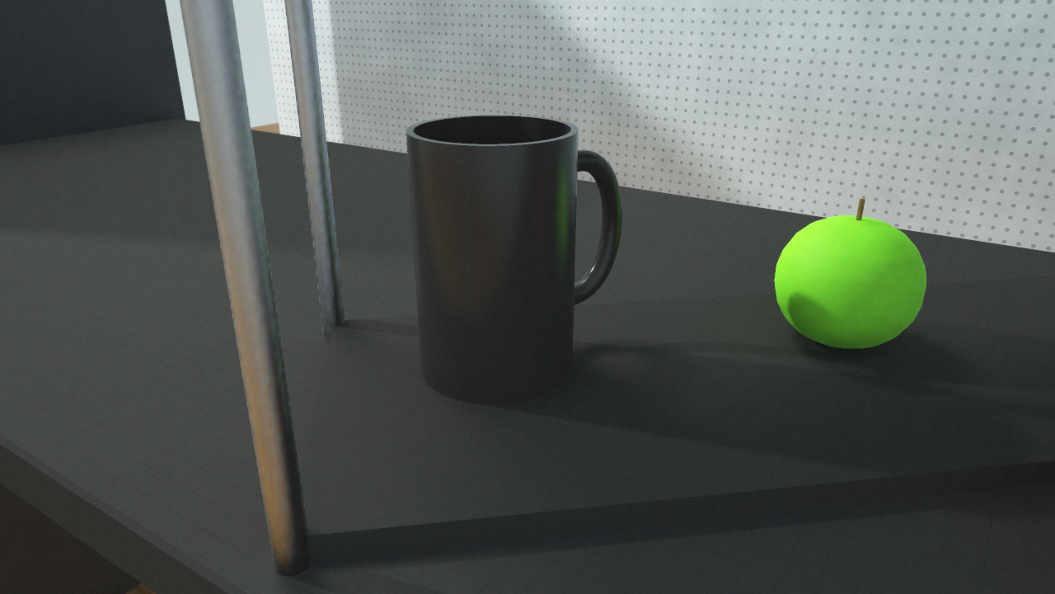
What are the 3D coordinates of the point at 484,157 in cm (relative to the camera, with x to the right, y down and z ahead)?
(-1.6, -5.3, 28.3)

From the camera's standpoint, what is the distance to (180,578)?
259 millimetres

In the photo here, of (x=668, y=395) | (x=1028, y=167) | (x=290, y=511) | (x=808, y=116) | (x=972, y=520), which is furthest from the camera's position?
(x=808, y=116)

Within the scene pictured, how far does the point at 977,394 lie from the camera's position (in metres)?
0.332

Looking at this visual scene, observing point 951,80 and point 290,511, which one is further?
point 951,80

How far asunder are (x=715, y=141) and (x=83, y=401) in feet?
2.249

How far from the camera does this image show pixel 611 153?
3.020ft

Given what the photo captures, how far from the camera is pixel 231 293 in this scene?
0.684ft

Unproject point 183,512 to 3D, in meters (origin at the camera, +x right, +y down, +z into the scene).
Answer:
(-0.126, 0.079, 0.275)

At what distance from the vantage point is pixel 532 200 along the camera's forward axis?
294mm

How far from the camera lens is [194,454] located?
309mm

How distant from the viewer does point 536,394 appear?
0.329 metres

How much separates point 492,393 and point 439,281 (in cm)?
5.4

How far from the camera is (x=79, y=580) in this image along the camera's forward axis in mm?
1097

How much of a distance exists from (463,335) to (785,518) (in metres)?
0.143

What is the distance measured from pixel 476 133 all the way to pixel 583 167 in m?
0.052

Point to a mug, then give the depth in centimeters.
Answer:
(502, 252), 29.8 centimeters

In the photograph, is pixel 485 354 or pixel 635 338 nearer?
pixel 485 354
